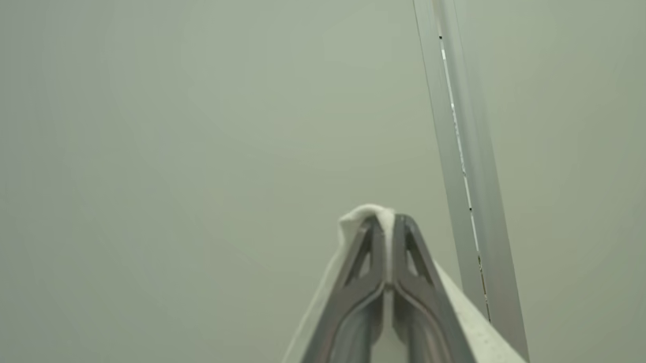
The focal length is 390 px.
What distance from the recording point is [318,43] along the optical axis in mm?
446

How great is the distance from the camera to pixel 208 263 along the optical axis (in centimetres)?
40.2

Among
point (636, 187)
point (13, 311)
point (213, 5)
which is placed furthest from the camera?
point (636, 187)

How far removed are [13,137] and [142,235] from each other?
0.484 feet

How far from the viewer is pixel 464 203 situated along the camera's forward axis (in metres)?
0.457

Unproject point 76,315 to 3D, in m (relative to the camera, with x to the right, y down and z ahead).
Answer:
(-0.226, 0.124, 0.372)

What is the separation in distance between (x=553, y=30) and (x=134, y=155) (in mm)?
515

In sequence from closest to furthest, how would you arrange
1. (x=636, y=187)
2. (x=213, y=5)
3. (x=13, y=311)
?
(x=13, y=311) → (x=213, y=5) → (x=636, y=187)

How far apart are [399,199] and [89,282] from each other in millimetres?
321

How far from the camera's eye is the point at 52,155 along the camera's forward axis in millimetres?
393

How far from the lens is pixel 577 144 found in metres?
0.472

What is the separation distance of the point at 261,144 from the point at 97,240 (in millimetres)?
180

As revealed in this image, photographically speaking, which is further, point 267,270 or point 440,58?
point 440,58

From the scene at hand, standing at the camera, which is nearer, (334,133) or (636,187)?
(334,133)

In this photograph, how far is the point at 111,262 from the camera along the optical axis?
1.267ft

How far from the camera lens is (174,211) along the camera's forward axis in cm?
40.2

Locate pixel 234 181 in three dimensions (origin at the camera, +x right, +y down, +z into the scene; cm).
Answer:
(-9.0, 0.1, 41.6)

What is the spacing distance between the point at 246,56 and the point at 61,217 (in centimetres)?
23.8

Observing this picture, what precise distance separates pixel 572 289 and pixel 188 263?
47.1cm

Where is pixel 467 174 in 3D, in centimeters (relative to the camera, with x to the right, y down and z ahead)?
(17.7, -1.0, 45.8)

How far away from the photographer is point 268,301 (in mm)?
407

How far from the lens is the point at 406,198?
44.5 centimetres

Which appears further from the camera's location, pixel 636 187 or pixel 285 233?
pixel 636 187
